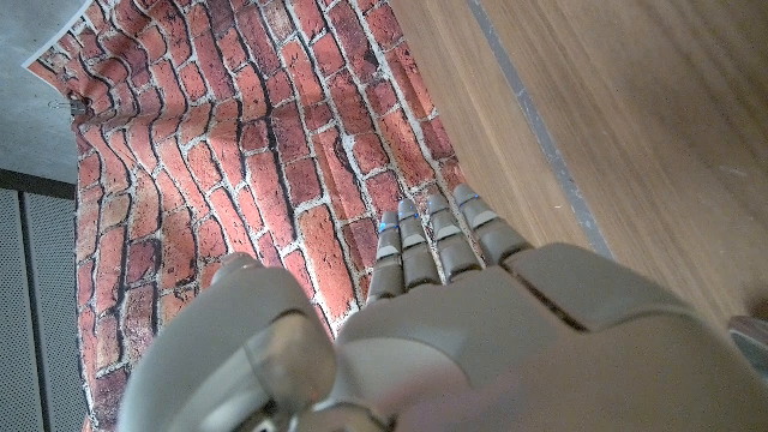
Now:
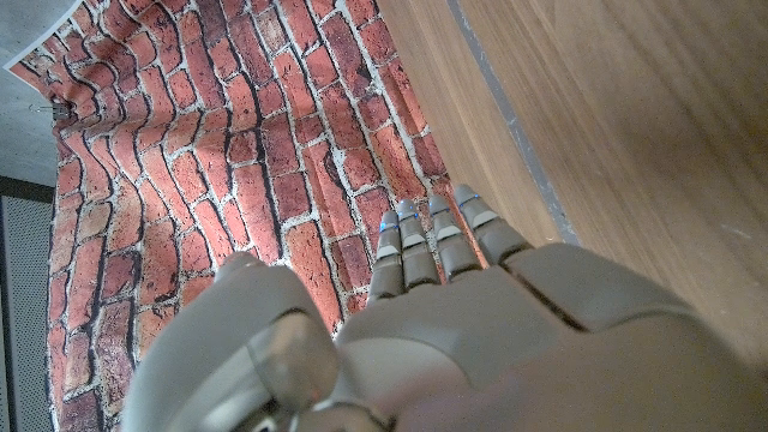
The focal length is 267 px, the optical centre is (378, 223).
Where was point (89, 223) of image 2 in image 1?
[110, 214]
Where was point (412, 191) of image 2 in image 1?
[421, 173]
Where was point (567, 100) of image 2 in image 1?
[574, 64]
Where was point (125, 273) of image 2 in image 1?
[146, 259]
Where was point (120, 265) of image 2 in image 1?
[141, 252]
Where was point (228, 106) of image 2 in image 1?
[238, 96]
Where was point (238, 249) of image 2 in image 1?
[252, 234]
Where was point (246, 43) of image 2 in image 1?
[254, 33]
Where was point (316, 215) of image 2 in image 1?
[327, 199]
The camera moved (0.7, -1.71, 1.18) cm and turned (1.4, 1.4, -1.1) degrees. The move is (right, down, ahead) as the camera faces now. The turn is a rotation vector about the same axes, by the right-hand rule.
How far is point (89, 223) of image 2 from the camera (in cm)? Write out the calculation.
Match in image 1: (110, 214)
Lens distortion: small
Corrected for the turn = (110, 214) rotated by (-1.4, -1.4, 1.1) degrees = (97, 215)
Shift in x = 97 − 89 = 8 px, too small to triangulate
Depth ≈ 59.9 cm
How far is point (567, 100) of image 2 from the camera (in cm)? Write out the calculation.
Match in image 1: (574, 64)
Lens distortion: small, but non-square pixels can throw off triangulation
Depth ≈ 16.1 cm
